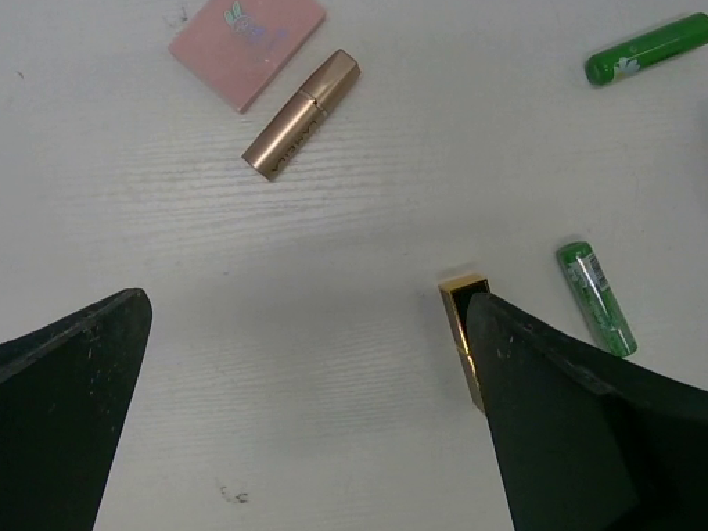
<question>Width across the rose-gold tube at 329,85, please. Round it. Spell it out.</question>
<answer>two centimetres</answer>
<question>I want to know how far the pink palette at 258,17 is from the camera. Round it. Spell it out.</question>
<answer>twenty-nine centimetres</answer>
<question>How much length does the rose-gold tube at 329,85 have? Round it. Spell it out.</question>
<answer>eight centimetres</answer>
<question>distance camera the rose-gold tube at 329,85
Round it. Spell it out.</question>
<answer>twenty-nine centimetres</answer>
